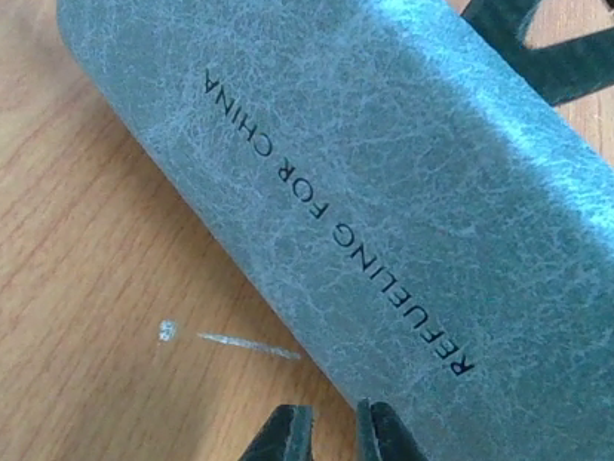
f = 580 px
(1) Pick the farther one: point (86, 188) or point (570, 417).
Solution: Point (86, 188), I'd say.
(2) farther from camera: point (267, 316) or point (61, 399)?
Solution: My answer is point (267, 316).
(3) Which is at less depth: point (113, 33) or point (355, 3)?
Solution: The nearer one is point (355, 3).
(4) Guess how far point (484, 338) is from the lens.
Solution: Somewhere near 3.2 inches.
